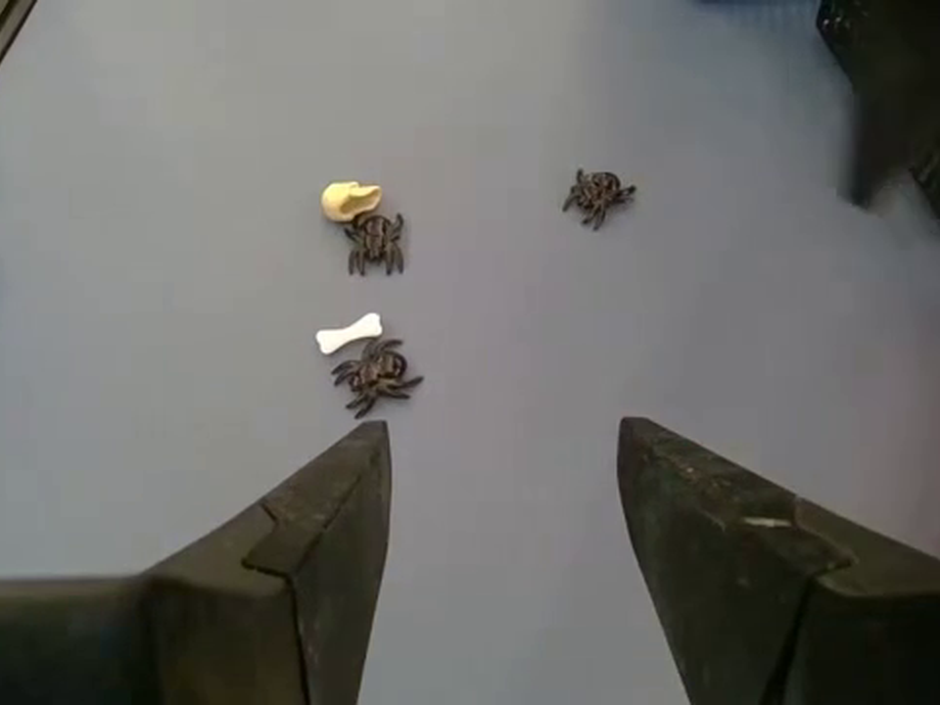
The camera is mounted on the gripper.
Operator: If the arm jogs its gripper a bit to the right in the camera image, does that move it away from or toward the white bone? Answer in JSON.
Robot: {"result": "away from"}
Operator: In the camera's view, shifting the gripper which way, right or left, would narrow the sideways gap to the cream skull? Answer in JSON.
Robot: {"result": "left"}
